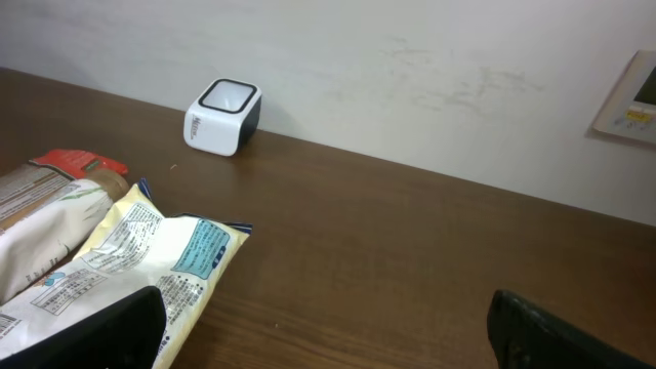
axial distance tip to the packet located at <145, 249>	164 mm.
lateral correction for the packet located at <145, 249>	157 mm to the left.
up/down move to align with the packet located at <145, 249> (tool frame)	100 mm down.
